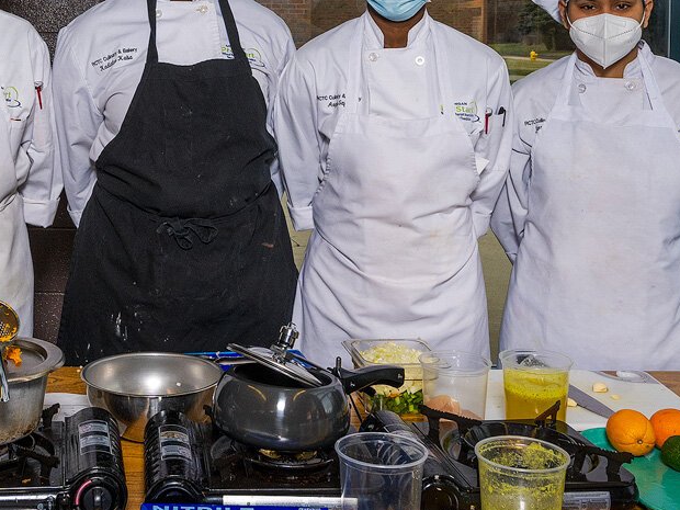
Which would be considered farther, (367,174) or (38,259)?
(38,259)

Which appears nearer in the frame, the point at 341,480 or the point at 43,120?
the point at 341,480

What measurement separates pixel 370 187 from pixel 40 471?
1685 millimetres

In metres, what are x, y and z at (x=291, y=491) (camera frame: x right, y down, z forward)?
(-0.07, 0.32, 1.46)

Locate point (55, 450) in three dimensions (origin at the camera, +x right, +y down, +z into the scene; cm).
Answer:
(-44, 30, 161)

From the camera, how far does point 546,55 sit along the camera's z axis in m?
4.54

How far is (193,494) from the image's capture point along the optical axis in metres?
1.41

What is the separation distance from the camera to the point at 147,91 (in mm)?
2984

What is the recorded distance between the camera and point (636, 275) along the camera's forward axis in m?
3.17

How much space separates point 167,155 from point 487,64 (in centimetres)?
99

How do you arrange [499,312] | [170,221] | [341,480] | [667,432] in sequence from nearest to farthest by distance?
[341,480], [667,432], [170,221], [499,312]

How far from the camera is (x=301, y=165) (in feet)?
10.7

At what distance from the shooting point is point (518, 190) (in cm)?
333

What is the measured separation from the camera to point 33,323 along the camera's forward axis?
3.52 m

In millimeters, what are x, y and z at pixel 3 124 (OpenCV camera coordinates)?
(-991, -383, 2987)

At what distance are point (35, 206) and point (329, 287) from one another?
0.97 meters

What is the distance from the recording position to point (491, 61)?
3213 millimetres

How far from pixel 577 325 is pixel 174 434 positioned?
185 cm

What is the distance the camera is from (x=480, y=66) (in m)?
3.18

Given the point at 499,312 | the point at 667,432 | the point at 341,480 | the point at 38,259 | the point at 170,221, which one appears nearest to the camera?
the point at 341,480

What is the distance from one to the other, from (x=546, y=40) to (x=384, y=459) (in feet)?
11.0

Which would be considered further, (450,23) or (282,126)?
(450,23)

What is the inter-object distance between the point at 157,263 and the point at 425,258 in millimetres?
757
